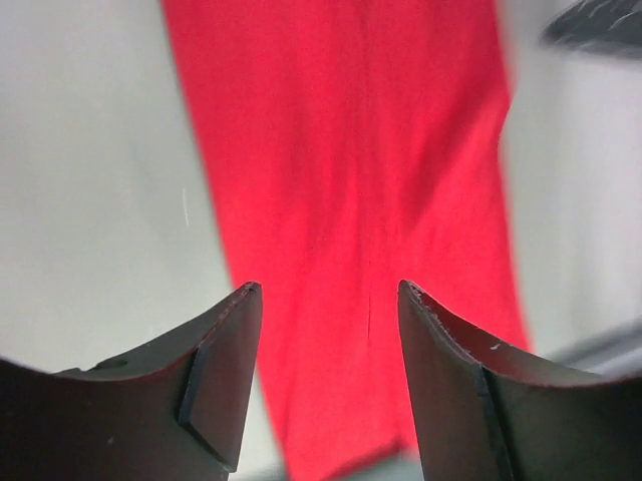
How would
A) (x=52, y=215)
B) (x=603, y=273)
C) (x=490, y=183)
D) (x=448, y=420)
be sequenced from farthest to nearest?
(x=603, y=273), (x=490, y=183), (x=52, y=215), (x=448, y=420)

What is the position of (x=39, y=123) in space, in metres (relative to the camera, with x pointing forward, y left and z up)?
(0.215, 0.159, 0.065)

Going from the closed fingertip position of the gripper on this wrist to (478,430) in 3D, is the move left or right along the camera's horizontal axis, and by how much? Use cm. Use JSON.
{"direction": "right", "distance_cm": 2.5}

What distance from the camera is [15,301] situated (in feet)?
0.761

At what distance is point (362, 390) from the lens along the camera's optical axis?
319 mm

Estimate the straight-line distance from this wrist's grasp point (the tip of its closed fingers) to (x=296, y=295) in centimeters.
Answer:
13.8

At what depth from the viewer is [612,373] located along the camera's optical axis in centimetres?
40.8

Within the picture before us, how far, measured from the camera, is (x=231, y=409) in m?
0.105

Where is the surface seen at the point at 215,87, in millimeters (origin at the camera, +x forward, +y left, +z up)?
(229, 65, 90)

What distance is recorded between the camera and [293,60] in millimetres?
237

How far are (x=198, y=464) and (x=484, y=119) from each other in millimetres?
289

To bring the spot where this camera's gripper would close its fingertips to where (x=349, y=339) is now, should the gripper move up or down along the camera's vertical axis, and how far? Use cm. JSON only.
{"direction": "down", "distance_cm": 5.7}

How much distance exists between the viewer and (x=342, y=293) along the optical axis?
294 millimetres

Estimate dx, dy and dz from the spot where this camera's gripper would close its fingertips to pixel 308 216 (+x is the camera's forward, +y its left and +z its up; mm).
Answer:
(122, 13, 36)

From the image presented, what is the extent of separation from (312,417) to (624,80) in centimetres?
38.6

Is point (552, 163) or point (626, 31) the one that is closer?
point (626, 31)

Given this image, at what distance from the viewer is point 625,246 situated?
0.379 meters

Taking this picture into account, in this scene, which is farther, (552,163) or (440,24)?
(552,163)

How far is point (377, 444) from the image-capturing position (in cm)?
33.9

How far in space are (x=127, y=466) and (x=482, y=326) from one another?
0.330 metres

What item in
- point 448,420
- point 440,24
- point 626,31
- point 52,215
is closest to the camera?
point 448,420

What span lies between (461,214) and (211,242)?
0.190 meters

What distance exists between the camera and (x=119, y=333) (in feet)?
0.835

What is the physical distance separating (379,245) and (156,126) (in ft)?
0.554

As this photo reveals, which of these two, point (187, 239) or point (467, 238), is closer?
point (187, 239)

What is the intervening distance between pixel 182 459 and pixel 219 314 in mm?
41

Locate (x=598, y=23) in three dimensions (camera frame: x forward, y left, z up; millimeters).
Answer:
(196, -137, 110)
